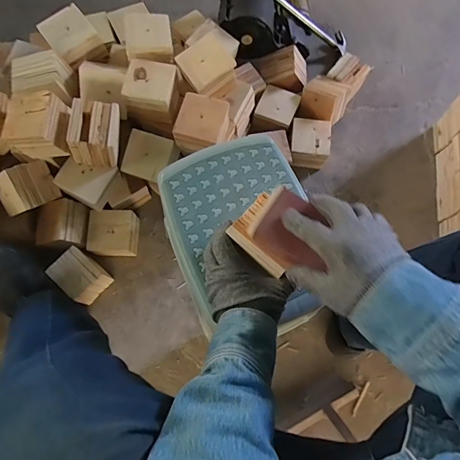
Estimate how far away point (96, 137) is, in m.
0.664
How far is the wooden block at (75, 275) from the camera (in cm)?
79.3
